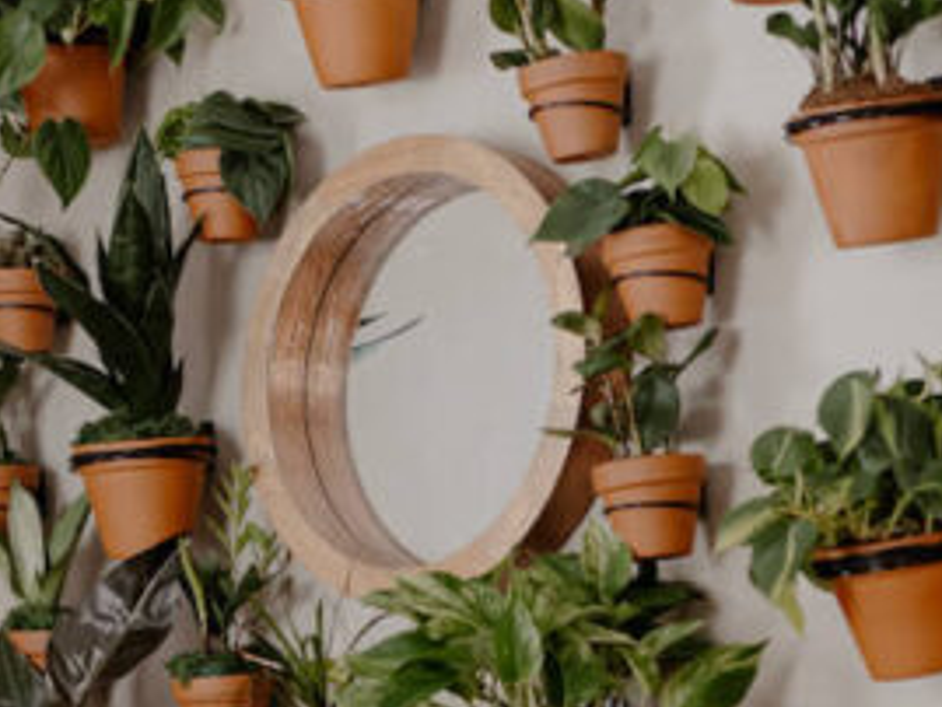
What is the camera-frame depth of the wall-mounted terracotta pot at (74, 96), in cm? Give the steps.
Edge pixels: (92, 43), (92, 150)
Physical size parallel to the image plane ≈ 13.4 cm
Size in the image = 150 - 43 = 107 px
Focal length ≈ 3200 px
Depth = focal length * physical size / size in the image = 3200 * 13.4 / 107 = 400.7 cm
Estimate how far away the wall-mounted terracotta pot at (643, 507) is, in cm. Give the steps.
Edge pixels: (592, 481), (708, 481)
Physical size parallel to the image plane ≈ 12.2 cm
Size in the image = 708 - 592 = 116 px
Depth = focal length * physical size / size in the image = 3200 * 12.2 / 116 = 336.6 cm
